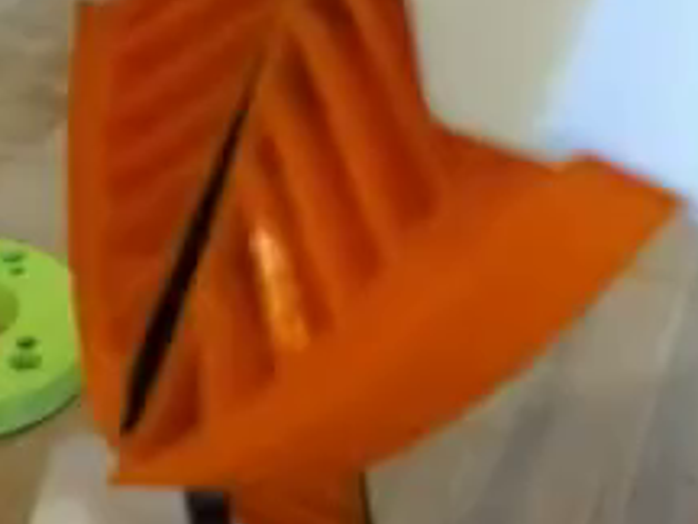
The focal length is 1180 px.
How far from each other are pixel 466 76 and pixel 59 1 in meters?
0.56

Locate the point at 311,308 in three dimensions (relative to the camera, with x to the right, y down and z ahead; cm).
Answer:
(-0.4, 0.5, 13.1)

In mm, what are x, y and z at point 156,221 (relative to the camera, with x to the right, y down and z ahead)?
(-25, -5, 153)

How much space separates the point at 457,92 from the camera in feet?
0.38

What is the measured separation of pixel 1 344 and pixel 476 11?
0.30 metres

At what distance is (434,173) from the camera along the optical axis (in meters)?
0.12

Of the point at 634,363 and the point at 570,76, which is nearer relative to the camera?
the point at 570,76

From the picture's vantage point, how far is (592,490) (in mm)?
394

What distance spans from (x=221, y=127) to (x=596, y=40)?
5.6 centimetres

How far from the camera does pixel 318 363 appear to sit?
0.13m

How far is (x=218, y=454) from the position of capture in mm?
133

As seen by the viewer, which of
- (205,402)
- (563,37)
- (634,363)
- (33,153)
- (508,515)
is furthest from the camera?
(33,153)

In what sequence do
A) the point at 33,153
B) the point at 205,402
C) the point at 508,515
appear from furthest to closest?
the point at 33,153, the point at 508,515, the point at 205,402

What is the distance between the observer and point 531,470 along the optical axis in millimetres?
397

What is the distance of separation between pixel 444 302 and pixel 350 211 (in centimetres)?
1.6

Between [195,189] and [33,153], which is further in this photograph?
[33,153]

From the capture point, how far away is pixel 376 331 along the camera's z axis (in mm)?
125

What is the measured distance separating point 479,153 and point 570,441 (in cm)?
30.9

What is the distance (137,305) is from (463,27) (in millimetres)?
61

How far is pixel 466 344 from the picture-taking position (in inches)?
5.00

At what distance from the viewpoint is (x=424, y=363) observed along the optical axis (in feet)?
0.42

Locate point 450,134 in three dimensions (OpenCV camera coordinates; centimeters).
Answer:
(1.1, -1.3, 12.1)

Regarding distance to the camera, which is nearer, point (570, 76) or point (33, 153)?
point (570, 76)
